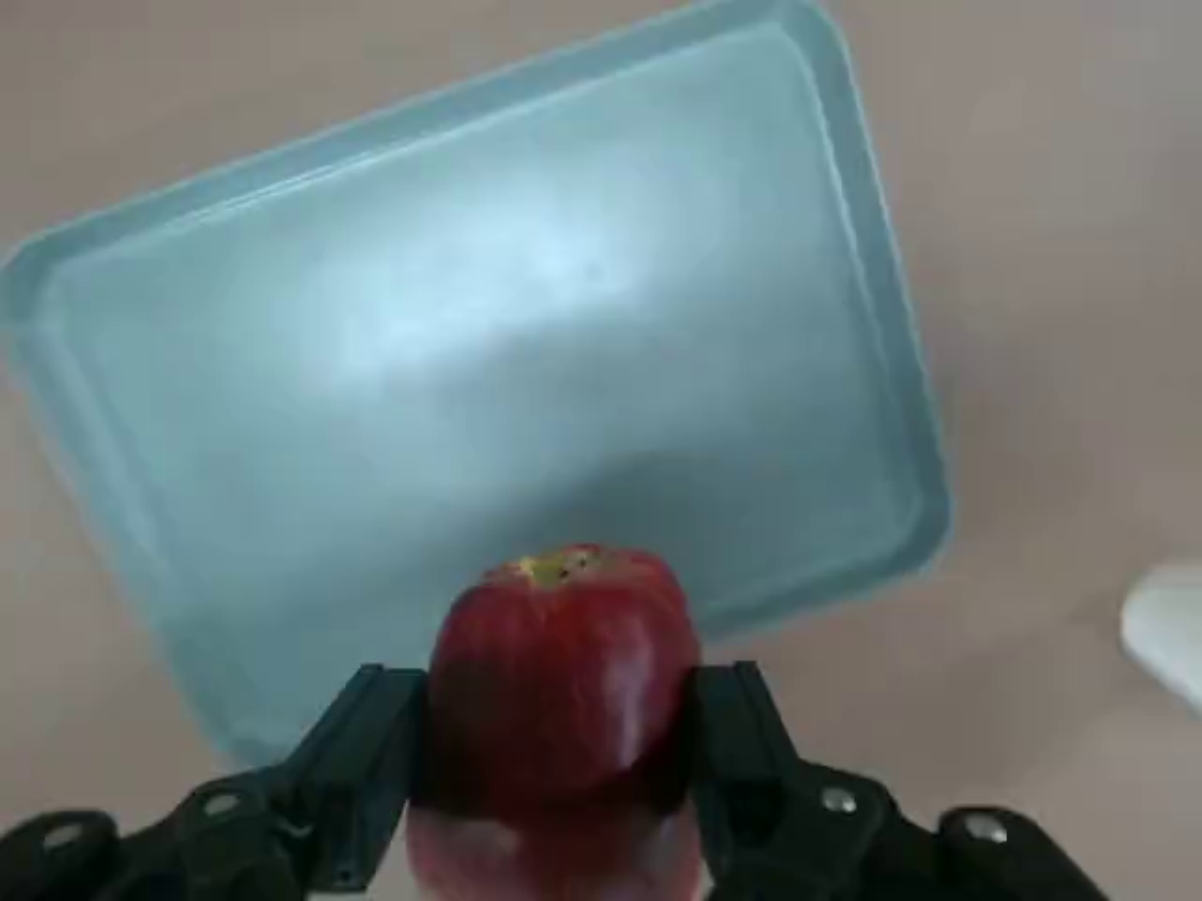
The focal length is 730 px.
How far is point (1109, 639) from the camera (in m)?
0.351
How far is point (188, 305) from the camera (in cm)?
30.0
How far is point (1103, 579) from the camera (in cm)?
34.5
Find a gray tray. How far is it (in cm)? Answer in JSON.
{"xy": [577, 295], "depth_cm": 30.6}
